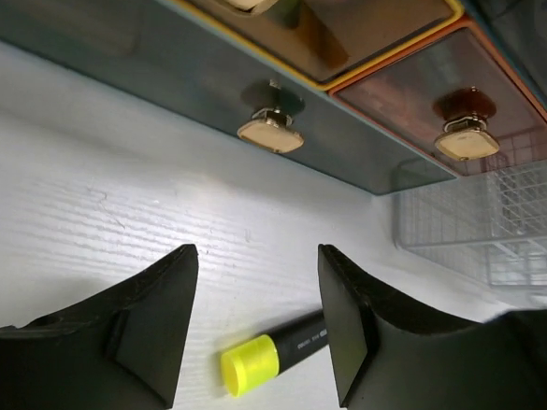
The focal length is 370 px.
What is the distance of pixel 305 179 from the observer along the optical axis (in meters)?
0.29

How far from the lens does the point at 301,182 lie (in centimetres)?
28.9

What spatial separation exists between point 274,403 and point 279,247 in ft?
0.34

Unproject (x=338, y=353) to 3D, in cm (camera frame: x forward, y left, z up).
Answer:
(10.3, -1.9, -4.2)

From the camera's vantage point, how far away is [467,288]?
0.46 metres

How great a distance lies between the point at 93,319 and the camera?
0.07m

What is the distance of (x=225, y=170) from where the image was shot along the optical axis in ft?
0.80

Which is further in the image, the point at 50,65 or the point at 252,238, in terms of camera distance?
the point at 252,238

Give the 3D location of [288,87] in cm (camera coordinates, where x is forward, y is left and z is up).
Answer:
(18.9, -0.8, 6.0)

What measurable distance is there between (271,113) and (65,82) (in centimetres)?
10.9

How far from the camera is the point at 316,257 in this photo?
286 mm

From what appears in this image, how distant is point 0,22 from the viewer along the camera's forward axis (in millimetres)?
156

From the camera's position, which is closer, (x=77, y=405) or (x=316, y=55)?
(x=77, y=405)

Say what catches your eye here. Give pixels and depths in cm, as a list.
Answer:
- highlighter (271, 355): 22.1 cm

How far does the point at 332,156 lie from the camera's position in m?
0.27

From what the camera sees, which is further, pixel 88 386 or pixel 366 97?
pixel 366 97

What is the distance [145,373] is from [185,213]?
13.7 cm

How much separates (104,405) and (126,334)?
14 mm
